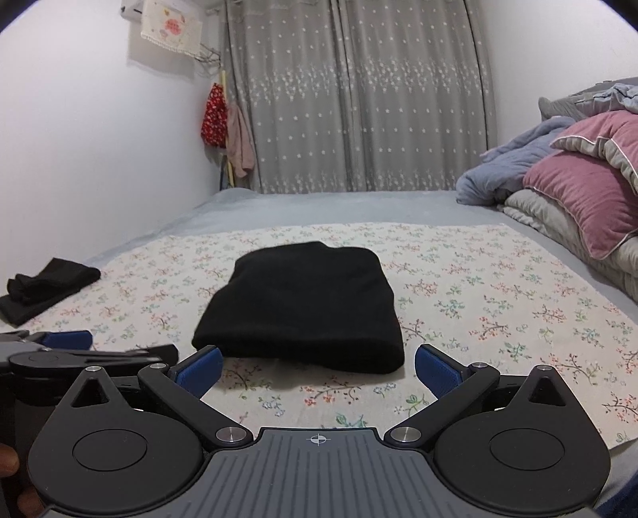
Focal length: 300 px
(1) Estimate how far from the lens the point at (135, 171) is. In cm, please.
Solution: 165.7 centimetres
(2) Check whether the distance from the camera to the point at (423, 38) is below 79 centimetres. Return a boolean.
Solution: False
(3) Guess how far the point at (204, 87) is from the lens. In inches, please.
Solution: 89.7 inches
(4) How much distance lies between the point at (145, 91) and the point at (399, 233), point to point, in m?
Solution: 2.114 metres
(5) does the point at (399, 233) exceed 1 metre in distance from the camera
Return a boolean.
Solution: False
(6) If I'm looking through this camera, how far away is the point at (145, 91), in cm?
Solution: 159.8 centimetres
